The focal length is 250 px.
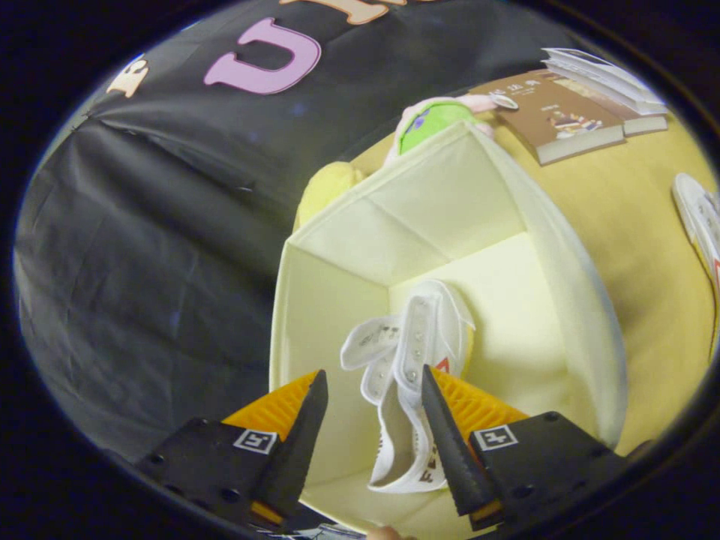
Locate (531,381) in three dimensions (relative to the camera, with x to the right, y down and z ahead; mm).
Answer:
(145, 109, 152)

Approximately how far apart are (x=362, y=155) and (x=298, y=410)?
621mm

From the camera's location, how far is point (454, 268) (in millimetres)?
245

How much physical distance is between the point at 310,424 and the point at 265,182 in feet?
2.92

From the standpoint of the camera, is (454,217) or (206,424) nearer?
(206,424)

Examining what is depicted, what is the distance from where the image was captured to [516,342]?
176mm

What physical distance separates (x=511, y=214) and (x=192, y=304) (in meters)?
0.77

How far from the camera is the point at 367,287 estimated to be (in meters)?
0.28

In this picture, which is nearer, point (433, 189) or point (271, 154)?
point (433, 189)

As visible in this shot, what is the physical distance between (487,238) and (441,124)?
0.576ft

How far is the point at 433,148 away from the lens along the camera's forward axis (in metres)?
0.13

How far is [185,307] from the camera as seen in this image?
579 mm

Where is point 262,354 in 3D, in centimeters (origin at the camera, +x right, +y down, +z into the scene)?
(-31.7, 30.5, 70.5)

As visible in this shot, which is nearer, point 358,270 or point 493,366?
point 493,366

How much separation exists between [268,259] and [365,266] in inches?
27.37

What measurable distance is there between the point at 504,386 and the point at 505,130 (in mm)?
394

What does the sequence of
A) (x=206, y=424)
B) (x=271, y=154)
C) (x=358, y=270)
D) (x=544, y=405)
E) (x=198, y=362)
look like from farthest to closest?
(x=271, y=154)
(x=198, y=362)
(x=358, y=270)
(x=544, y=405)
(x=206, y=424)

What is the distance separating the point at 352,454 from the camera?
166 mm

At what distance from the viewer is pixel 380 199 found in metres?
0.17

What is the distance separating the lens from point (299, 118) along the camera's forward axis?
0.58 meters

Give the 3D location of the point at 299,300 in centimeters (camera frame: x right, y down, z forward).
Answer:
(-5.4, 3.1, 21.3)

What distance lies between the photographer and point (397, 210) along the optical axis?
0.596 feet

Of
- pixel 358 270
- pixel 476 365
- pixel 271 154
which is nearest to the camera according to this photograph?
pixel 476 365
